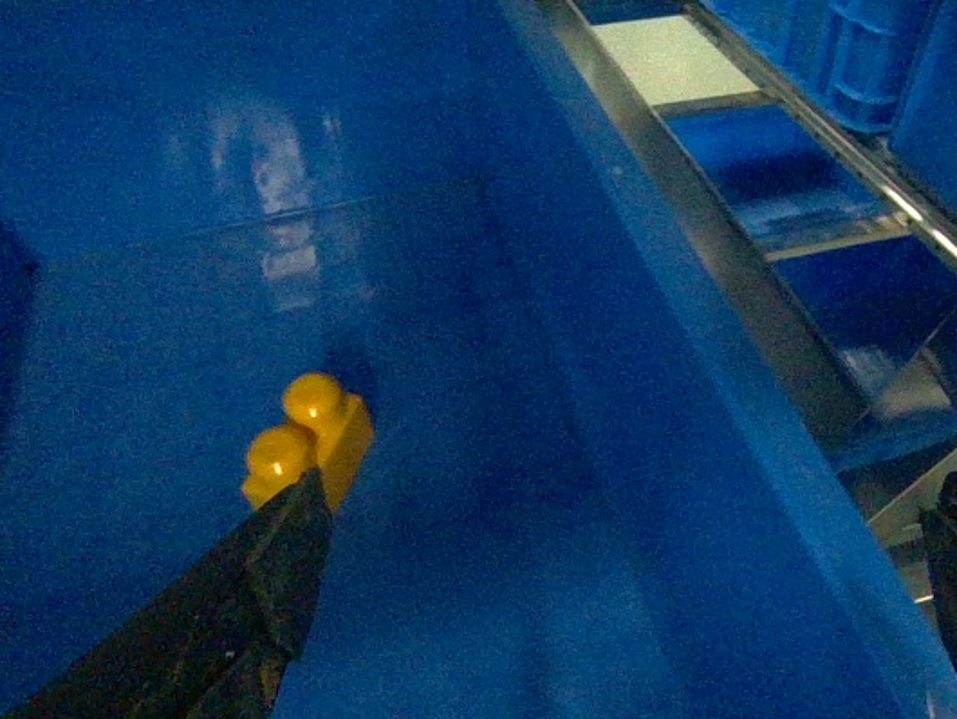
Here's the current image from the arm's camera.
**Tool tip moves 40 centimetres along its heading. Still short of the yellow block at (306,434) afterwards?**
No

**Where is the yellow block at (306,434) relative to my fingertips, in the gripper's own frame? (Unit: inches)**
4.9 inches left, 5.3 inches down, 7.6 inches forward

